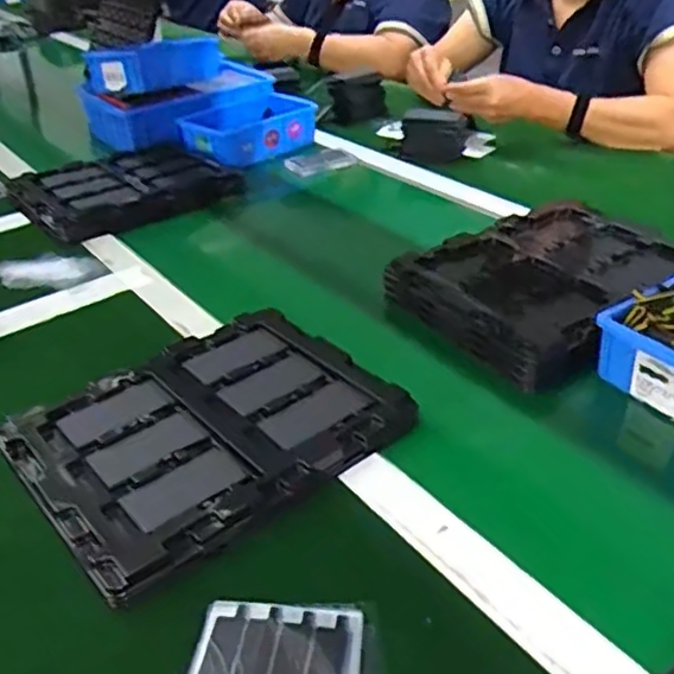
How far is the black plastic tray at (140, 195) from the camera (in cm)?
106.5
